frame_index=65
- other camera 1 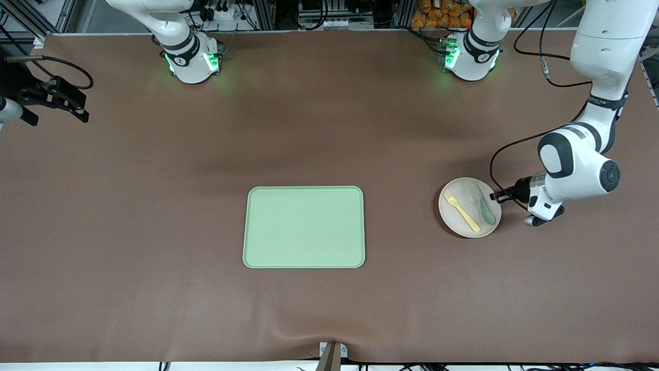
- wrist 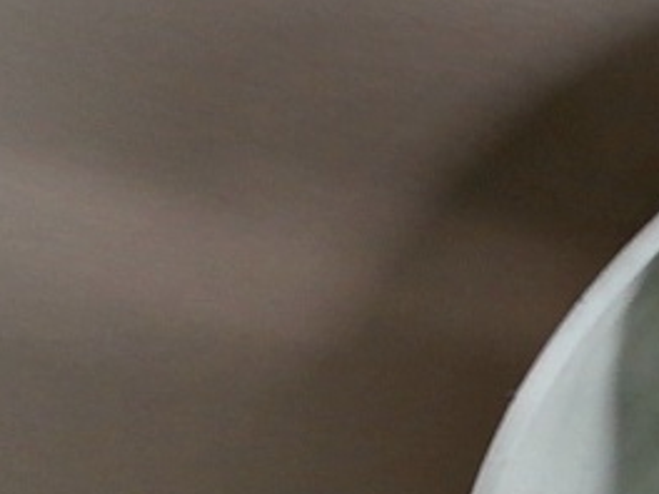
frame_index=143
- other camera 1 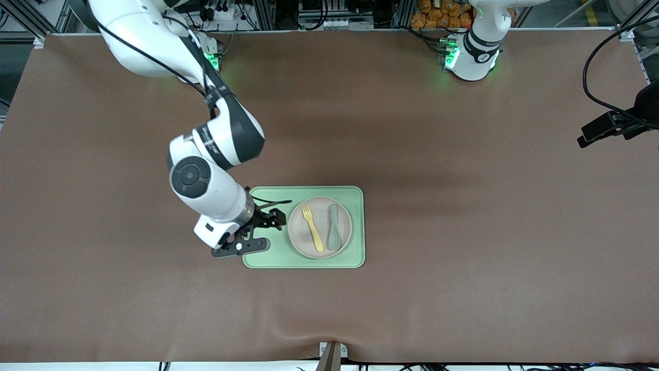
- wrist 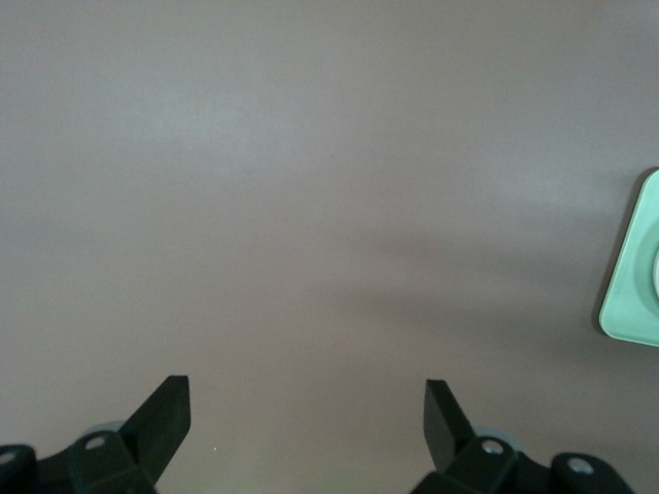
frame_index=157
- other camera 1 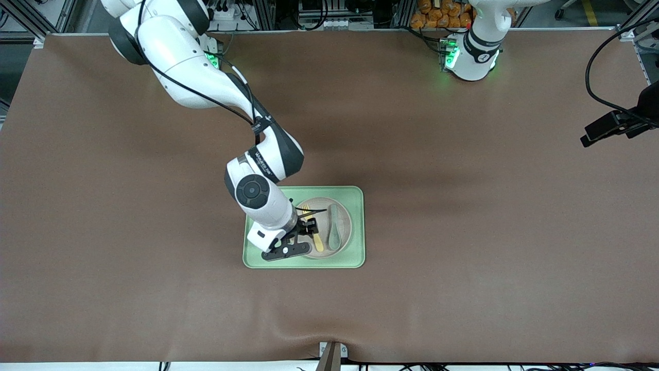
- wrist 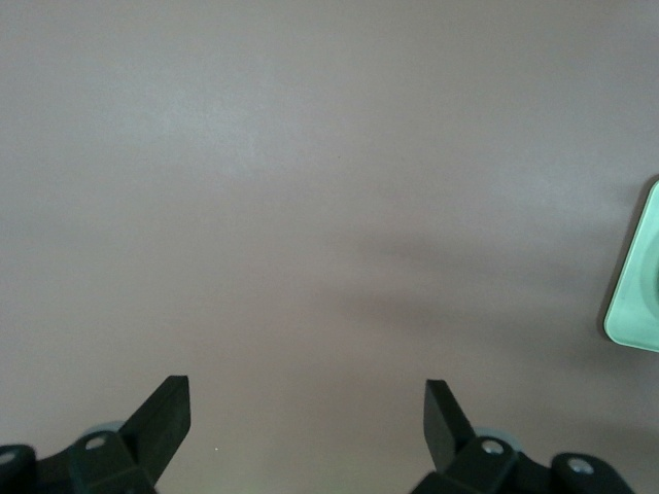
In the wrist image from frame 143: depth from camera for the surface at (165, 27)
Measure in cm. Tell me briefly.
Somewhere near 55.2cm.

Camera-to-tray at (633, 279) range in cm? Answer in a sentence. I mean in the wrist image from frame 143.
I'd say 60.0cm.

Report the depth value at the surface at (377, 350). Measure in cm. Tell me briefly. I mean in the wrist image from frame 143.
Close to 63.1cm.

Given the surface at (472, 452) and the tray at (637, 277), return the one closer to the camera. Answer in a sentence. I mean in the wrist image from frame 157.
The surface at (472, 452) sits closer.

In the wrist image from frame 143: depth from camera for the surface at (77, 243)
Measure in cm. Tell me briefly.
60.5cm.

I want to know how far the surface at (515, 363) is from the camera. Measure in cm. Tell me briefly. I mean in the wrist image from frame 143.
63.4cm or so.

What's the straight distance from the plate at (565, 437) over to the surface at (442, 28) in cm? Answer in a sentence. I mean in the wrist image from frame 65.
I'd say 6.2cm.

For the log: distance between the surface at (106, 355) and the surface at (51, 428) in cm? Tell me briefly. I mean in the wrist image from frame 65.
~1.5cm

